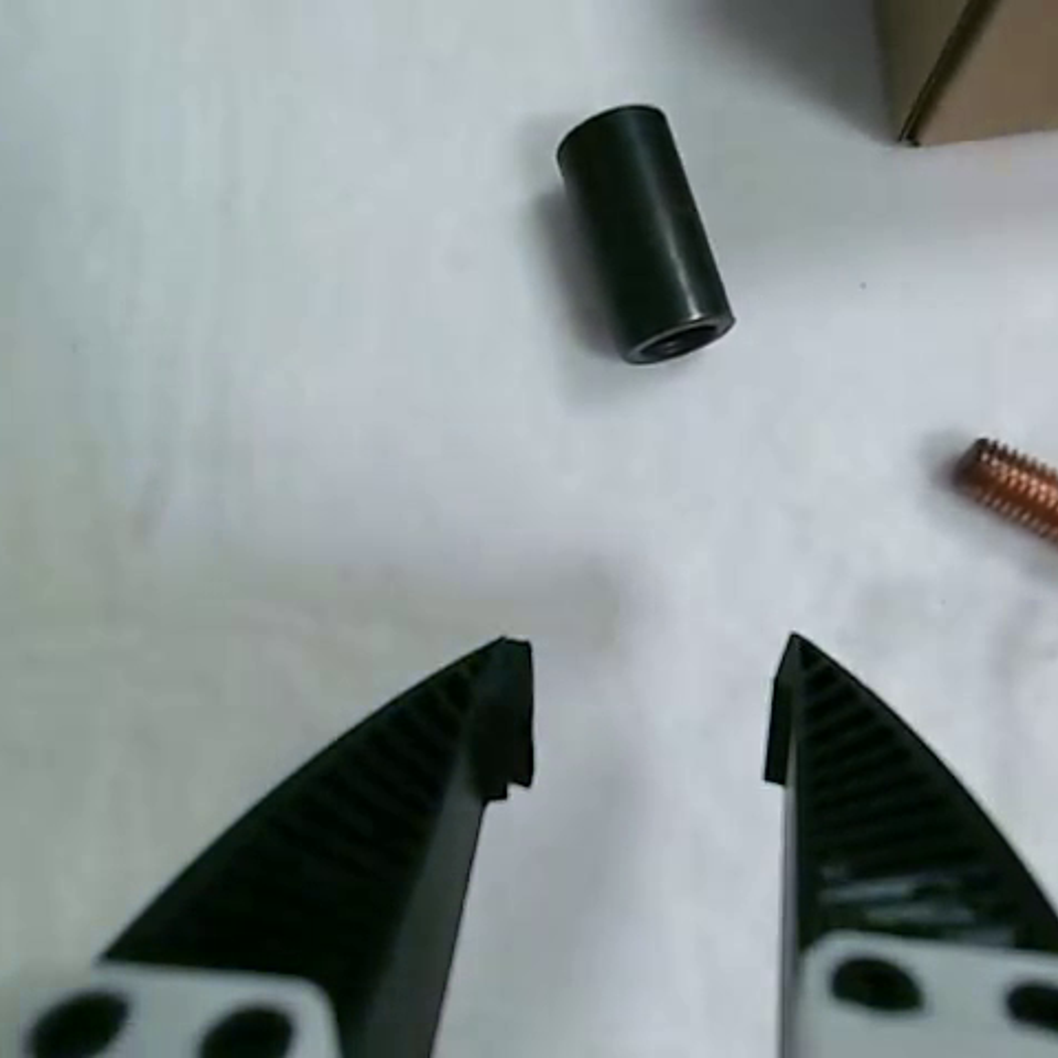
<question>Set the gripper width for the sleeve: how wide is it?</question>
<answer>0.018 m</answer>
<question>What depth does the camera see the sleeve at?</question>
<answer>0.153 m</answer>
